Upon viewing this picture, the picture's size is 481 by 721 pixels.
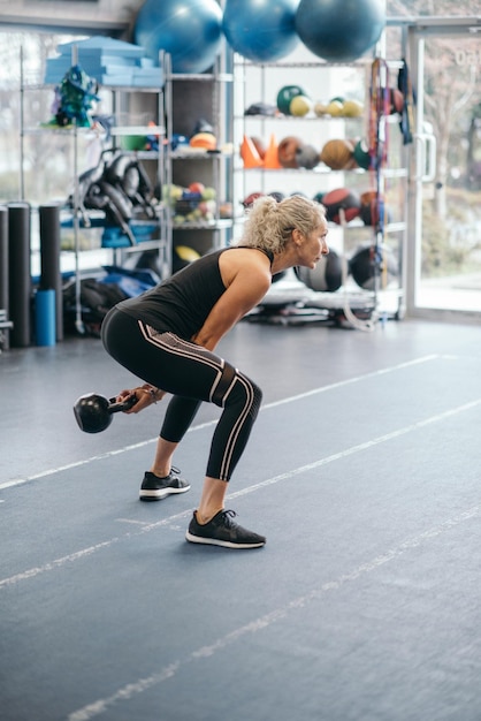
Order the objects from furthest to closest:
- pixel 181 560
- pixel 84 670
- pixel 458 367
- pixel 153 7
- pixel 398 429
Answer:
pixel 153 7
pixel 458 367
pixel 398 429
pixel 181 560
pixel 84 670

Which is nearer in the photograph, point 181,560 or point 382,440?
point 181,560

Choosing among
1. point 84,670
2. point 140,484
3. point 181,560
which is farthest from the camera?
point 140,484

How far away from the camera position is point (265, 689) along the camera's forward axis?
3174 millimetres

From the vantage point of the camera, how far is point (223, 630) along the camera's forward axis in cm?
359

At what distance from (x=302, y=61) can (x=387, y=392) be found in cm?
412

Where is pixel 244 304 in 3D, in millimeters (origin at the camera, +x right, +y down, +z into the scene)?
(14, -198, 4258)

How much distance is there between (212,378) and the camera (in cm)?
425

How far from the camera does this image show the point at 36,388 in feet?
23.8

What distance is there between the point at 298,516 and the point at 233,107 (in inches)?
247

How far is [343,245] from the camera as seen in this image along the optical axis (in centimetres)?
1039

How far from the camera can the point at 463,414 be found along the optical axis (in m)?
6.60

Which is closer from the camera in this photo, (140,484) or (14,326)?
(140,484)

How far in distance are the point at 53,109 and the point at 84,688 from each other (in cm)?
639

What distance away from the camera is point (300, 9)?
8.84 meters

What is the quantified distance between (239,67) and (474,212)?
2323 millimetres

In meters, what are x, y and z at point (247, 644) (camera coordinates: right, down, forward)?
(0.02, 0.82, 3.48)

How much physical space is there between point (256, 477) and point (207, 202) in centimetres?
490

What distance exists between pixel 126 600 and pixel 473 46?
7068mm

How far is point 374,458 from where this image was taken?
222 inches

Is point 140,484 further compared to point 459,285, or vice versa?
point 459,285

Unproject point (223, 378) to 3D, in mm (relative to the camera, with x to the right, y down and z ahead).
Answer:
(-59, 63, 4254)

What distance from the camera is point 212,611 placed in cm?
375
